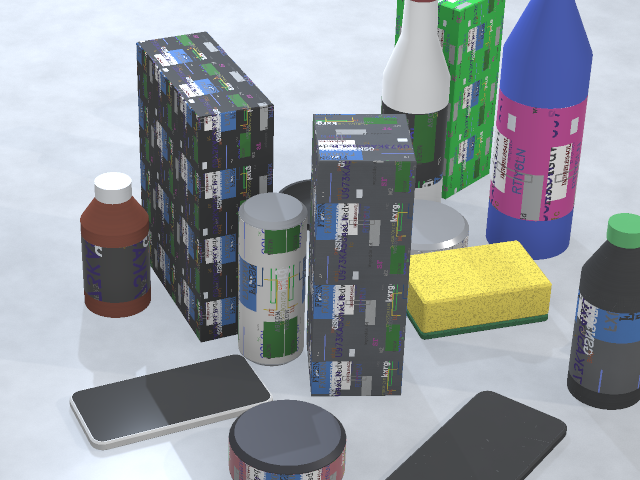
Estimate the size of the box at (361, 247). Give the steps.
Actual span ≈ 22.0 cm
Edge pixels: (357, 395), (365, 114)
Apparent span = √((365 − 357)² + (395 − 114)²) = 281 px
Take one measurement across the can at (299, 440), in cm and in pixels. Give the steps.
Actual span ≈ 8.3 cm
Edge pixels: (229, 440), (345, 440)
Apparent span = 345 − 229 = 116 px
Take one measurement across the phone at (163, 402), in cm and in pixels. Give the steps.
Actual span ≈ 14.6 cm
Edge pixels: (79, 423), (260, 378)
Apparent span = √((260 − 79)² + (423 − 378)²) = 187 px
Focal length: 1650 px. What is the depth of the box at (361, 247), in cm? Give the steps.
Depth = focal length × actual span ÷ apparent span = 1650 × 22.0 ÷ 281 = 129.2 cm
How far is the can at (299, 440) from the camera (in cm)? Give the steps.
Depth = focal length × actual span ÷ apparent span = 1650 × 8.3 ÷ 116 = 118.1 cm
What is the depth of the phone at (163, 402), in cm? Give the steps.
Depth = focal length × actual span ÷ apparent span = 1650 × 14.6 ÷ 187 = 128.8 cm
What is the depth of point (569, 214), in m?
1.461
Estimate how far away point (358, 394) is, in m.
1.284
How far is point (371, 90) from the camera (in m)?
1.749
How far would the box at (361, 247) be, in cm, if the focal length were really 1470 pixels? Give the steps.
Depth = focal length × actual span ÷ apparent span = 1470 × 22.0 ÷ 281 = 115.1 cm
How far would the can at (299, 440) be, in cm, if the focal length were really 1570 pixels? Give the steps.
Depth = focal length × actual span ÷ apparent span = 1570 × 8.3 ÷ 116 = 112.3 cm
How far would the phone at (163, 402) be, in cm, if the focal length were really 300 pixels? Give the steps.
Depth = focal length × actual span ÷ apparent span = 300 × 14.6 ÷ 187 = 23.4 cm
